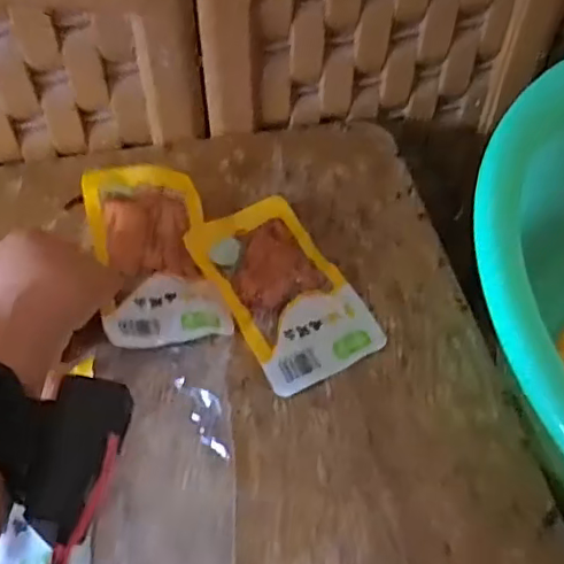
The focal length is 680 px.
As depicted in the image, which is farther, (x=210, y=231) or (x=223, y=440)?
(x=210, y=231)

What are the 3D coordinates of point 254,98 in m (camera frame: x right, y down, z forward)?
(-0.022, -0.146, 0.541)

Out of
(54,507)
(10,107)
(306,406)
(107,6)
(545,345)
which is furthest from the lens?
(10,107)

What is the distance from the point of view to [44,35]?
465 mm

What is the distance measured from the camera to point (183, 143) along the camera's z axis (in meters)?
0.56

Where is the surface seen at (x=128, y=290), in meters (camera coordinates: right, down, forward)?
(-0.101, 0.005, 0.444)

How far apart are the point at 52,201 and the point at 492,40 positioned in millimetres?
369

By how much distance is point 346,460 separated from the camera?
0.39m

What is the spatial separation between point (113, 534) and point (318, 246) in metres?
0.23

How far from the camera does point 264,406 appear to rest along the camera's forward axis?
1.354ft

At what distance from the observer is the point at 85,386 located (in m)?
0.30

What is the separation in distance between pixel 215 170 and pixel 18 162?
15.9 cm

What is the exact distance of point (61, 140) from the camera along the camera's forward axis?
1.750 feet

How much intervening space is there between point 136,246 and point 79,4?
163 millimetres

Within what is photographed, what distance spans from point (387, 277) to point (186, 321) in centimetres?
14.2

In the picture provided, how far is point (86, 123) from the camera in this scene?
53.2 cm

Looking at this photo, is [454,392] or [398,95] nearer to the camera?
[454,392]

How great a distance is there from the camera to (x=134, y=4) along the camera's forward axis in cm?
45.7

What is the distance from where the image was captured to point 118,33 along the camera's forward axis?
476 millimetres

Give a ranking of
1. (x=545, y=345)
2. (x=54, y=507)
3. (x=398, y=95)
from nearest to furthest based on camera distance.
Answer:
(x=54, y=507), (x=545, y=345), (x=398, y=95)

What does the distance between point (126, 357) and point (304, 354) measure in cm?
11.1

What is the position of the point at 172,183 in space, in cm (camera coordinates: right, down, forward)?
(-7.9, -7.2, 49.5)
